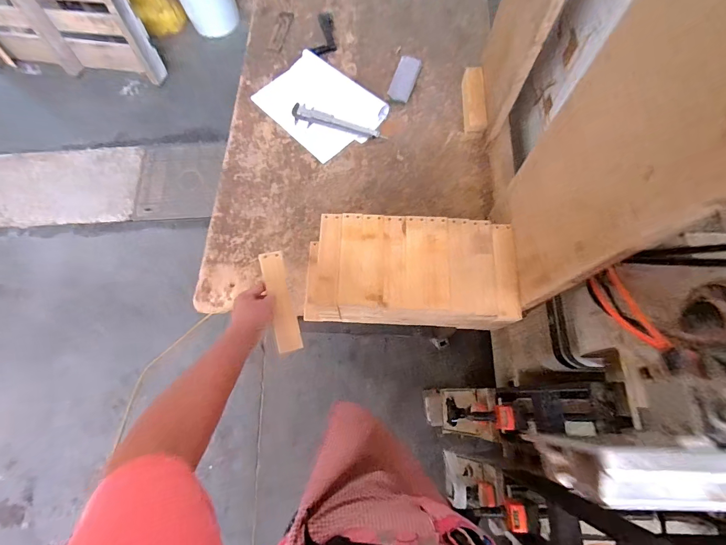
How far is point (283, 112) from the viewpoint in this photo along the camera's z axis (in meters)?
0.968

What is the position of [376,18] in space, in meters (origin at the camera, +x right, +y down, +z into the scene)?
(0.041, -0.745, 1.043)

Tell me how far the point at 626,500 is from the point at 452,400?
0.971 metres

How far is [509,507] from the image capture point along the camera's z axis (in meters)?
0.734

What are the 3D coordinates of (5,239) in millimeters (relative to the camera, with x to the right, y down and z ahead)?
(-1770, -165, 1761)

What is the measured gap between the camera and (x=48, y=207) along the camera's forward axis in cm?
184.0

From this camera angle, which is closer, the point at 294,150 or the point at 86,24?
the point at 294,150

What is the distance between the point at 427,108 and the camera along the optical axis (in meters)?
0.948

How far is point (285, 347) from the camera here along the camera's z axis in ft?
2.024

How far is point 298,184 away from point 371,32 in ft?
1.722

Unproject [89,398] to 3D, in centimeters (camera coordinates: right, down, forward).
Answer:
(-118.4, 54.4, 153.9)

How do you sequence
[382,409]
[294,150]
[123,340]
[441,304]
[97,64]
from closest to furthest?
[441,304] < [294,150] < [382,409] < [123,340] < [97,64]

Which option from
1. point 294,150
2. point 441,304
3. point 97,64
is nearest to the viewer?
point 441,304

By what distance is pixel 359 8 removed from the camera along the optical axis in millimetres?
1054

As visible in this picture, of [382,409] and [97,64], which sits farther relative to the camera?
[97,64]

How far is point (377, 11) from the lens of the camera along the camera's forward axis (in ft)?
3.447

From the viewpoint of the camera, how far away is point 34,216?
185.4 cm

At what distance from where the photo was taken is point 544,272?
0.545 metres

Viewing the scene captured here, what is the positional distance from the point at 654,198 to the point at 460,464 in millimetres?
927

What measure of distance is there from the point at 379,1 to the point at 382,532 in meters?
1.286

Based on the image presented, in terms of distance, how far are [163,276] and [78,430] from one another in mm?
716

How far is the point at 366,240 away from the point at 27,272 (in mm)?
1922

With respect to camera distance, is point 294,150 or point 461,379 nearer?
point 294,150
